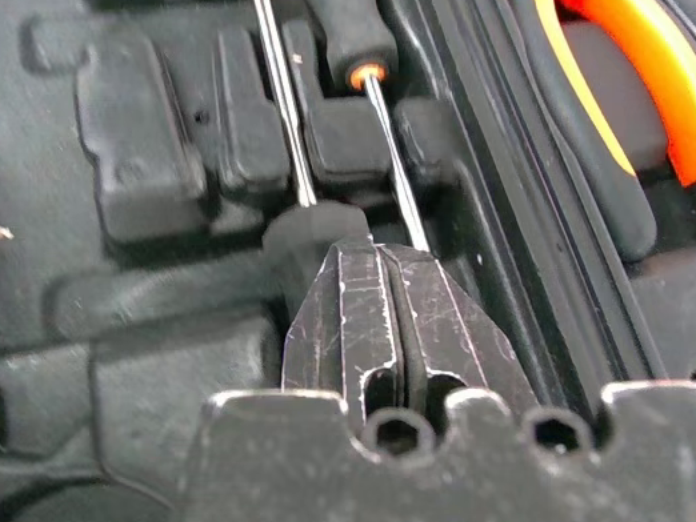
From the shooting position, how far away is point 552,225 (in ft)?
0.377

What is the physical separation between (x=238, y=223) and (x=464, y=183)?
0.052 m

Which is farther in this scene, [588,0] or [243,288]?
[588,0]

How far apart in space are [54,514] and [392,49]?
12.1 centimetres

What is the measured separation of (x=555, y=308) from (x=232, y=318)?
64 mm

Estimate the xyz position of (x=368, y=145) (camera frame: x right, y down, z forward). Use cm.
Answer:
(0.5, -2.6, 11.8)

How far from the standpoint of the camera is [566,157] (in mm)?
119

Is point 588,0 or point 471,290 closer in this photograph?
point 471,290

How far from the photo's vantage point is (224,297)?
11.5 cm

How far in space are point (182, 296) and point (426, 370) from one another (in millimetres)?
67

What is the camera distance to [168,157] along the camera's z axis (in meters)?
0.110

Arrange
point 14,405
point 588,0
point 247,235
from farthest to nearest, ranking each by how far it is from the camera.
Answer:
point 588,0
point 247,235
point 14,405

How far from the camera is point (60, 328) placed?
0.109 metres

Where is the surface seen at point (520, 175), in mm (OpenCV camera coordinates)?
(38, -19, 117)

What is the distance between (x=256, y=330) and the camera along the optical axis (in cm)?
10.0

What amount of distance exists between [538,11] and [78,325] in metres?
0.134

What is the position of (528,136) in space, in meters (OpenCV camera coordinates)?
(0.042, -0.029, 0.121)

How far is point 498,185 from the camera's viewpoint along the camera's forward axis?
0.379 feet

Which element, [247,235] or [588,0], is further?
[588,0]

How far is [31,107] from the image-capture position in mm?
125

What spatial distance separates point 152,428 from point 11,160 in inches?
2.91

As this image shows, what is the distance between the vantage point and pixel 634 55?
0.143m

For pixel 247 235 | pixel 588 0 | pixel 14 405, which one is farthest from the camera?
pixel 588 0
